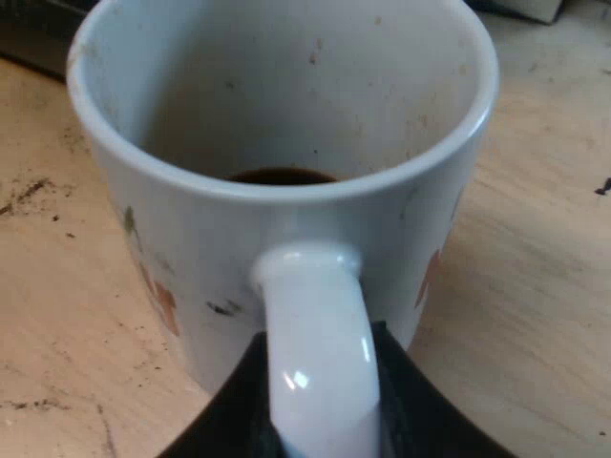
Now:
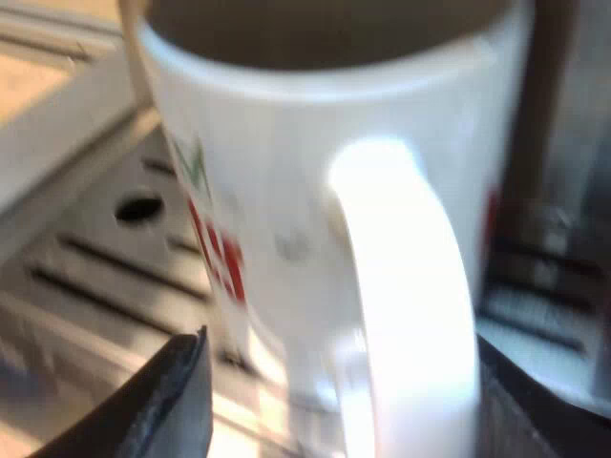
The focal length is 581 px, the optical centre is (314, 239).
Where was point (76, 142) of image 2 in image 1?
out of view
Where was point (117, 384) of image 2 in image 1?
out of view
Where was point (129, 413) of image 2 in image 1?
on the gripper
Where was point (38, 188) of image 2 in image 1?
out of view
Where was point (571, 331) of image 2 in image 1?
out of view
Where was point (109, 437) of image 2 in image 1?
on the gripper
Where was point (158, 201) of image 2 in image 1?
out of view
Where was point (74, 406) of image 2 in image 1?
out of view
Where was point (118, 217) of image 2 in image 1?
out of view
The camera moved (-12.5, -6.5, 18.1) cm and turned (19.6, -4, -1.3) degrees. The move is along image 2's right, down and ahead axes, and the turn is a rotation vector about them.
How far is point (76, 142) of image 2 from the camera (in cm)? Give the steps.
Match in image 1: out of view, so can't triangulate
Depth ≈ 27.6 cm
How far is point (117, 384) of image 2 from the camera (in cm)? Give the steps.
Match in image 1: out of view, so can't triangulate
Depth ≈ 17.6 cm
